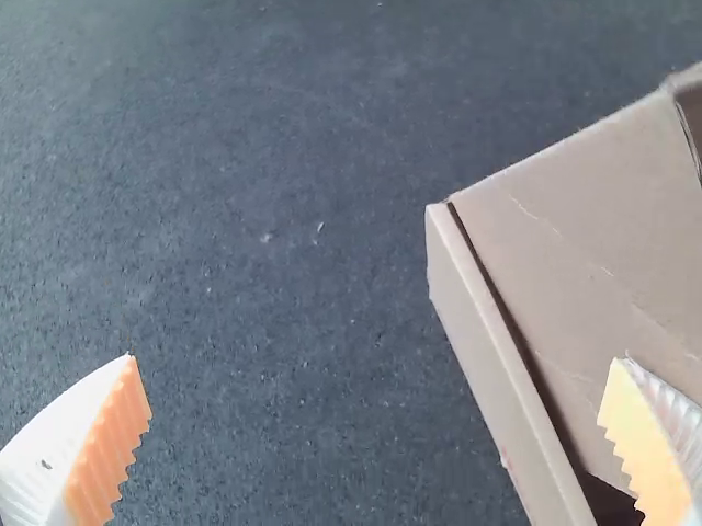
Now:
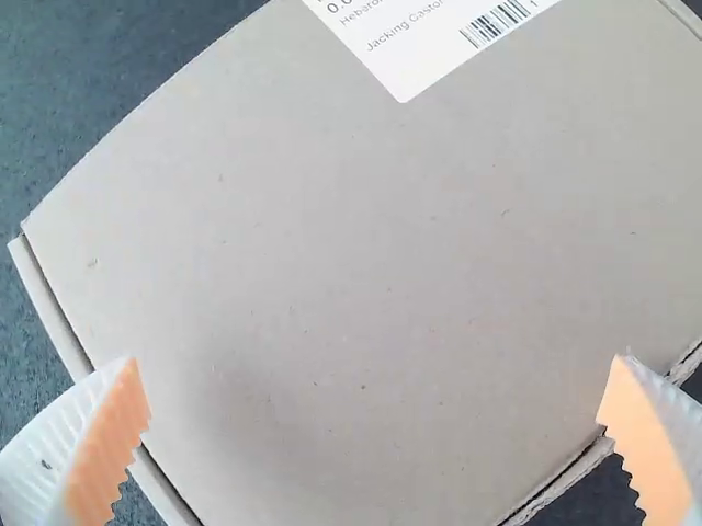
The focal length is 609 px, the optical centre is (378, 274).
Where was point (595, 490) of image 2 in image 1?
out of view
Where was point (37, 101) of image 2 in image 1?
[306, 114]
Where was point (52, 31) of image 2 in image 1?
[320, 49]
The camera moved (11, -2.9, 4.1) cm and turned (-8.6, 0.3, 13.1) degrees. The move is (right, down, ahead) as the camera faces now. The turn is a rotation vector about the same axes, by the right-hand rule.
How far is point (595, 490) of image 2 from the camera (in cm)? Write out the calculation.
Match in image 1: out of view, so can't triangulate
Depth ≈ 18.2 cm
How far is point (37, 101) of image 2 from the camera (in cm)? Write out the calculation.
Match in image 1: (306, 114)
Lens distortion: too large to triangulate
Depth ≈ 24.5 cm
